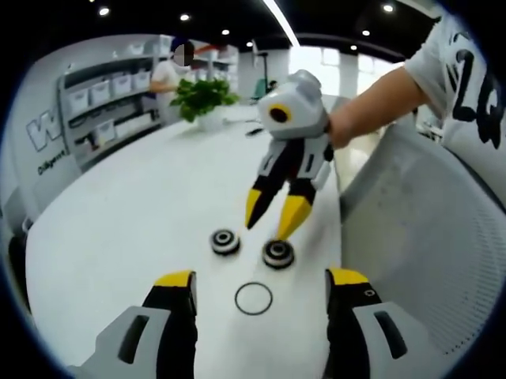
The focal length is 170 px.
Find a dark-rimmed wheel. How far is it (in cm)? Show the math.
Pixel: (278, 254)
Endpoints: (262, 254), (294, 254)
Span in pixels = 294 - 262 = 32 px
Actual span ≈ 4.1 cm
Distance = focal length * actual span / span in pixels = 170 * 4.1 / 32 = 21.8 cm
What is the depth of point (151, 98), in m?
2.122
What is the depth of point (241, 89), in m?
4.500
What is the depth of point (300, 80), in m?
0.154
